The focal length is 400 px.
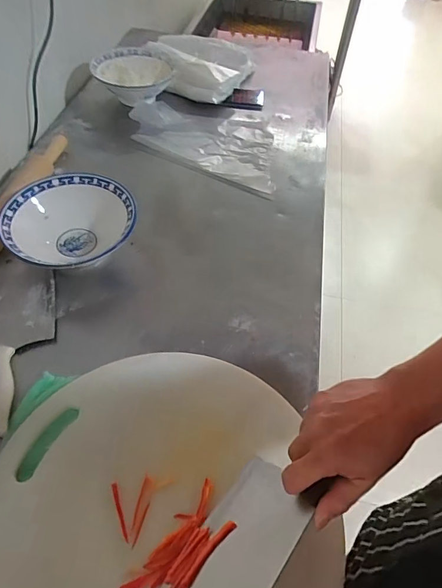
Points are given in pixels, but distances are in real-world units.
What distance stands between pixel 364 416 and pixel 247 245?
40.6 centimetres

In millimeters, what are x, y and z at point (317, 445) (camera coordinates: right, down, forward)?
(83, 130, 342)

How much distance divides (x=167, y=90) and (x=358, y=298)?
50.89 inches

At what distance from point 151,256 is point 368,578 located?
51.6 cm

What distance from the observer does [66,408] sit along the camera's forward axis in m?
0.488

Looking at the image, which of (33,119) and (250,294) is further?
(33,119)

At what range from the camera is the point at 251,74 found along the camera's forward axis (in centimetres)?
107.0

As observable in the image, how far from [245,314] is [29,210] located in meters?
0.368

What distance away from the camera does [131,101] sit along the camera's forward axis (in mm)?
902

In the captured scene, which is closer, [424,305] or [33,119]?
[33,119]

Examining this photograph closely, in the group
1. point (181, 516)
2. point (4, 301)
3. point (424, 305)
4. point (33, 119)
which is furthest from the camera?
point (424, 305)

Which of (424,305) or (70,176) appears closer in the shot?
(70,176)

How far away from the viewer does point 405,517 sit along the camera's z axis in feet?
1.471

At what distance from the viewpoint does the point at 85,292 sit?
610 millimetres

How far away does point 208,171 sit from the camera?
788mm

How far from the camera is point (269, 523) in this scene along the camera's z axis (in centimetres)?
35.7

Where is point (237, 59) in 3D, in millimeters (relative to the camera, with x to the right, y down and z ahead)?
(41, -597, 1018)

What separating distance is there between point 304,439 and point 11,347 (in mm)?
394

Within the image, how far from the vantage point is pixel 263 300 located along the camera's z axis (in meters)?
0.620

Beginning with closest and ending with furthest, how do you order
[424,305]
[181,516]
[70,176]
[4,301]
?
[181,516], [4,301], [70,176], [424,305]

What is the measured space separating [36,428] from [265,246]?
1.444ft

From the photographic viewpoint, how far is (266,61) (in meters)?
1.073

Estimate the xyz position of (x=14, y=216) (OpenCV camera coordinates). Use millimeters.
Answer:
(-310, -117, 600)
